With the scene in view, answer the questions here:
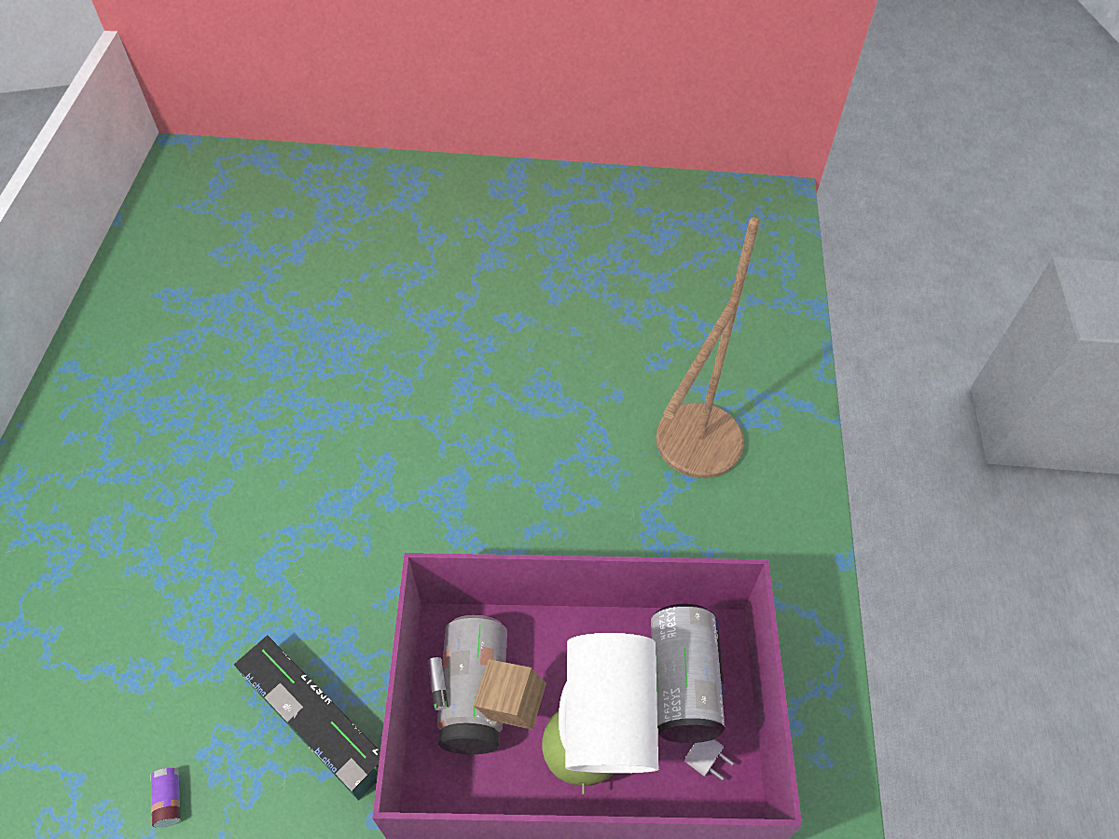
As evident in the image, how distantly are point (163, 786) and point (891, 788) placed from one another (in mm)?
1261

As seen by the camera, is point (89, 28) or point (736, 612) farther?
point (89, 28)

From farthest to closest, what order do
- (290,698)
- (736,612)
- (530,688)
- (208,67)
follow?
(208,67) > (736,612) > (290,698) > (530,688)

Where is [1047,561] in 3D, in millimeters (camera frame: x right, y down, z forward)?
(1005, 293, 1919)

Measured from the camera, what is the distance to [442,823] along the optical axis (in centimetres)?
83.6

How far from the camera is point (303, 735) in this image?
0.94m

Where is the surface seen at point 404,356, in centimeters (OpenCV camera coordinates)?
(-21.2, -8.6, 127.3)

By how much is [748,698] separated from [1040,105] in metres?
2.49

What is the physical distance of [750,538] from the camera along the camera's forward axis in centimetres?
112.2

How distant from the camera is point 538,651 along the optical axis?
3.392 feet

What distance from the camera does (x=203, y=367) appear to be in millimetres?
1257

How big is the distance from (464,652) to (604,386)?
0.43 metres

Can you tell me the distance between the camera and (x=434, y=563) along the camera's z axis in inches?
38.56

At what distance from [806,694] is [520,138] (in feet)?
3.08

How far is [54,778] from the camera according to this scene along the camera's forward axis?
0.95 meters

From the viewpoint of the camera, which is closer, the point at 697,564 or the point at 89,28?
the point at 697,564

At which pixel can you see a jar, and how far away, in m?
(465,681), 0.945 m

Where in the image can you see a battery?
(165,797)

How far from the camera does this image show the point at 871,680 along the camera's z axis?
1.77m
